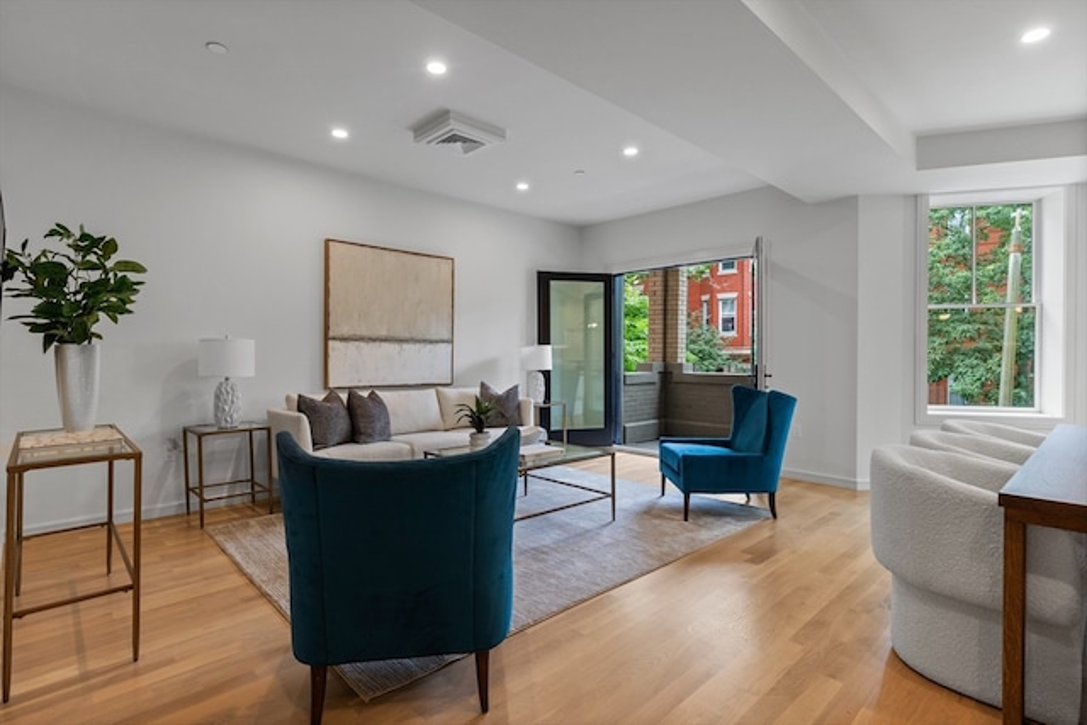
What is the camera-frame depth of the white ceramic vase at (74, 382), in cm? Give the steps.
Edge pixels: (74, 343), (74, 432)
Physical span across the view ≈ 35.0 cm
Apparent span = 432 − 343 = 89 px
Focal length ≈ 540 px
Distance = focal length × physical span / apparent span = 540 × 35.0 / 89 = 212.4 cm
